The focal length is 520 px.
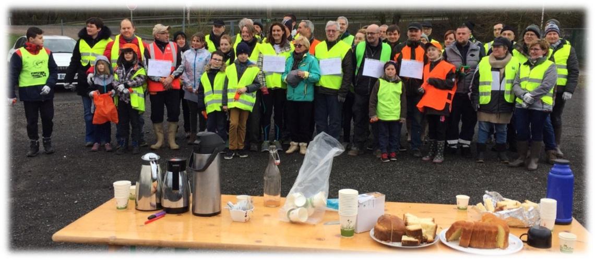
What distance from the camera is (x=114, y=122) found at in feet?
25.8

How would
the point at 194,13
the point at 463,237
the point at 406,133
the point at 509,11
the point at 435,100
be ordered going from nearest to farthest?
the point at 463,237 < the point at 435,100 < the point at 406,133 < the point at 509,11 < the point at 194,13

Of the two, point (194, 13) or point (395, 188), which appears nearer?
point (395, 188)

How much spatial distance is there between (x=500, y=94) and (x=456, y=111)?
679mm

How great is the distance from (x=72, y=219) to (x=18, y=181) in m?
1.95

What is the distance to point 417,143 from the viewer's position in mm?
7668

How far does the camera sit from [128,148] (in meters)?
8.18

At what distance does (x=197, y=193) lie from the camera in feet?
10.3

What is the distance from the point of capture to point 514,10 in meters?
19.3

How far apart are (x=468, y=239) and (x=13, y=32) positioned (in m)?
29.3

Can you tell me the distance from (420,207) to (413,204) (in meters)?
0.07

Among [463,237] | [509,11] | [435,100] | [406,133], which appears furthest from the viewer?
[509,11]

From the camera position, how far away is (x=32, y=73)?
24.6 feet

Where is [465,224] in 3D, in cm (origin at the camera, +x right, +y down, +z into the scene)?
(87, 49, 269)

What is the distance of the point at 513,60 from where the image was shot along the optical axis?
7.00 meters

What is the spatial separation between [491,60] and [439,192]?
225 centimetres

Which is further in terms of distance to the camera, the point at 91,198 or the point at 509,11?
the point at 509,11

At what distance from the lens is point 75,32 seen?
90.6ft

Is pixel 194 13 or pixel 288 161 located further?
pixel 194 13

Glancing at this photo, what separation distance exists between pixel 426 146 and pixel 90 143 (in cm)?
543

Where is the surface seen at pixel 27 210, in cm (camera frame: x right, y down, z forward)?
(-284, 84, 545)

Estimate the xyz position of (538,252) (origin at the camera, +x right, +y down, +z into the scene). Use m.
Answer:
(1.21, 0.62, 2.62)

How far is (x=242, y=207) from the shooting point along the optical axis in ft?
10.4
